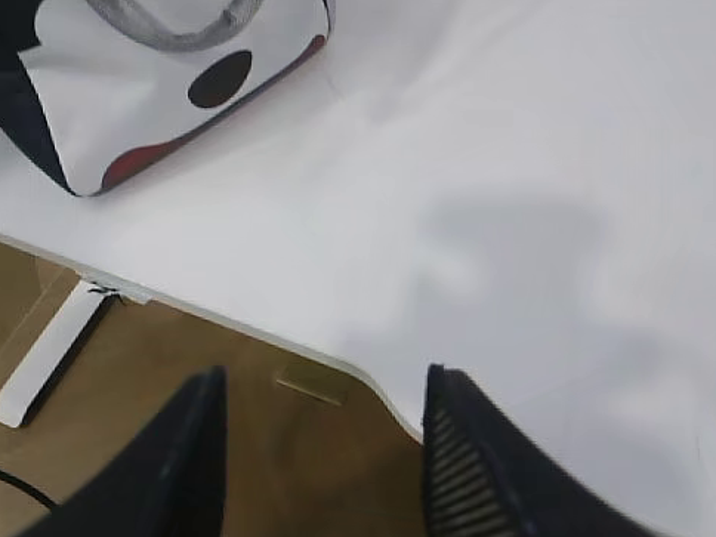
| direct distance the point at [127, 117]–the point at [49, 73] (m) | 0.051 |
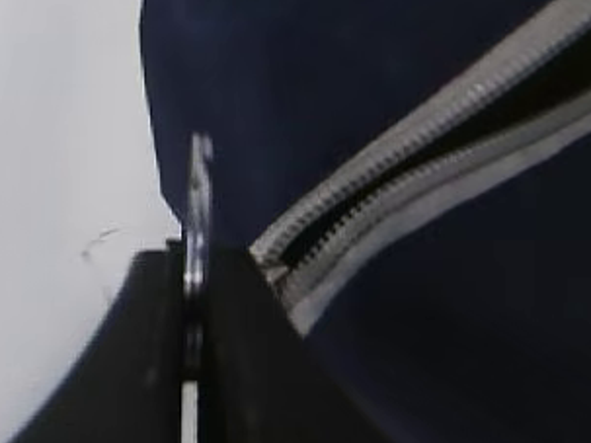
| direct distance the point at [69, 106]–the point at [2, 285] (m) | 0.084 |
